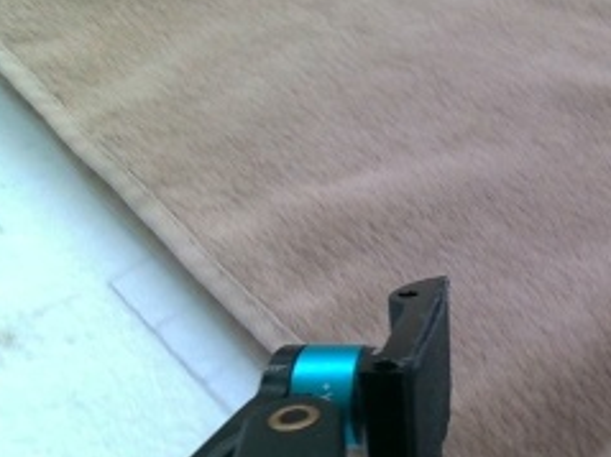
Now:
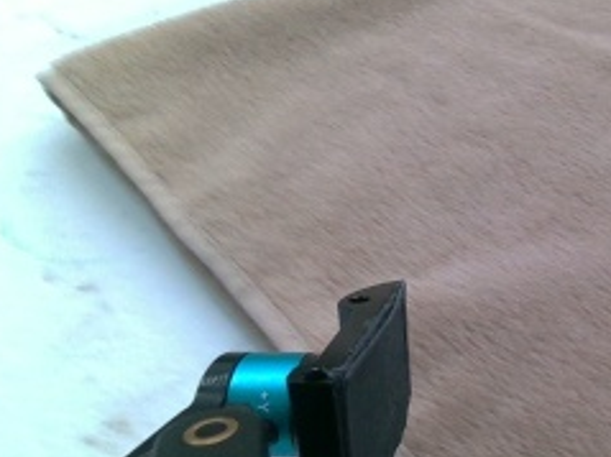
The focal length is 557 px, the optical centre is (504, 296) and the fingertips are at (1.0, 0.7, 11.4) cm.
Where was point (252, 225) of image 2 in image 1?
[155, 140]
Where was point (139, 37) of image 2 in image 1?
out of view
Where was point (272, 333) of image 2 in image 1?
[171, 242]
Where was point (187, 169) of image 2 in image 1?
[90, 92]
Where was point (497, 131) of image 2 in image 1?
[419, 56]
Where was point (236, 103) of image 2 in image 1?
[148, 33]
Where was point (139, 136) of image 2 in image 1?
[37, 58]
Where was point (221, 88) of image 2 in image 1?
[132, 19]
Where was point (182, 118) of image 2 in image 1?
[87, 45]
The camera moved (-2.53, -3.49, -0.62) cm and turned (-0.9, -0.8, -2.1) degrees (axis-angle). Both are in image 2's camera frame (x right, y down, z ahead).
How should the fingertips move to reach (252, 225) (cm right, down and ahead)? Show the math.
In image 1: (155, 140)
Lens distortion: small
Without the rotation = (155, 140) rotated by (0.9, 0.8, 2.1) degrees = (170, 119)
Disparity in y = 119 - 225 = -106 px
Pixels from centre = 119 - 296 = -177 px
Depth = (focal length · move down - pixels from centre · move ahead) / disparity = (557 · (-3.49) - (-177) · (-0.62)) / (-106) = (-1943.93 - 109.74) / (-106) = -2053.67 / (-106) = 19.4 cm
Right of the camera = (x - centre x) · depth / focal length = (252 - 504) · 19.4 / 557 = -8.8 cm
Down from the camera = (y - centre y) · depth / focal length = (225 - 296) · 19.4 / 557 = -2.5 cm
Offset = (right, down, depth) - fingertips = (-8.8, -2.5, 19.4) - (1.0, 0.7, 11.4) = (-9.8, -3.2, 8.0) cm
Would the fingertips close on that exact spot? no
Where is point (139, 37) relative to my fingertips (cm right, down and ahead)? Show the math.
In image 1: out of view, so can't triangulate
Estimated depth ≈ 22.7 cm
Right of the camera ≈ -15.1 cm
Down from the camera ≈ -10.7 cm
Offset = (right, down, depth) - fingertips = (-15.1, -10.7, 22.7) - (1.0, 0.7, 11.4) = (-16.1, -11.4, 11.3) cm
Would the fingertips close on that exact spot? no
